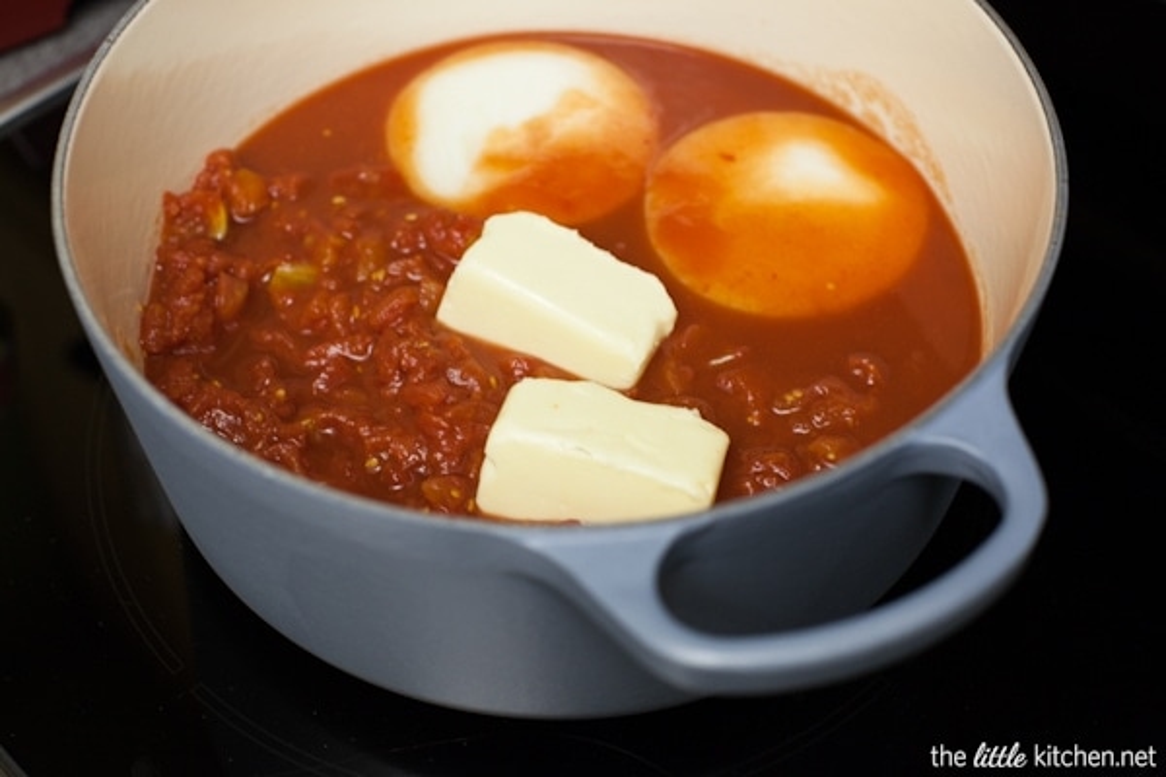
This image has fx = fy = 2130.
What's the camera's distance to the pat of butter @ (597, 457)? Answer in a sentence. It's 51.2 centimeters away.
Tell me the actual length of the pat of butter @ (597, 457). Tell me briefly. Probably 5.8 centimeters.
Checking: how far is the pat of butter @ (597, 457) from the pot handle @ (846, 640)? Answer in a sentence. My estimate is 10.8 centimeters.
Estimate depth: the pot handle @ (846, 640). Answer in a sentence. Its depth is about 42.1 centimeters.
